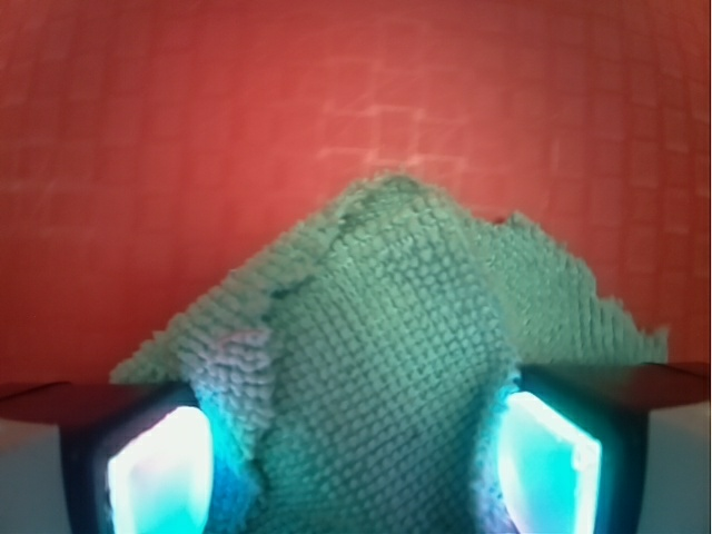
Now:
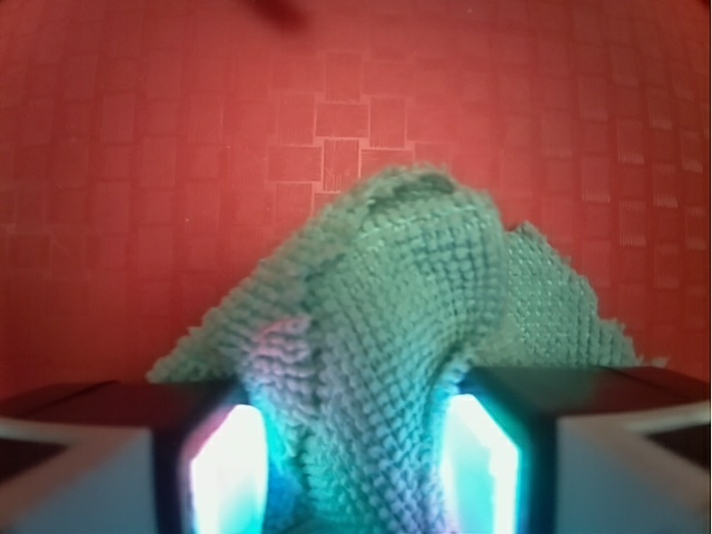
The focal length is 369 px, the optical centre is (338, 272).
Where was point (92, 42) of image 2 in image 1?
out of view
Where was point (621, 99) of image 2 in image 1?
out of view
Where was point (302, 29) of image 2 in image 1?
out of view
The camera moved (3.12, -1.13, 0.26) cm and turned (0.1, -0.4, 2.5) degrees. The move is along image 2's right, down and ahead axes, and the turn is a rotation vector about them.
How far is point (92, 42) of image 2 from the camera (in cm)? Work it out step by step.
Match in image 1: out of view, so can't triangulate
Estimated depth ≈ 6.5 cm
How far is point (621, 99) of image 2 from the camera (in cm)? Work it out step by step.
Match in image 1: out of view, so can't triangulate
Estimated depth ≈ 7.4 cm
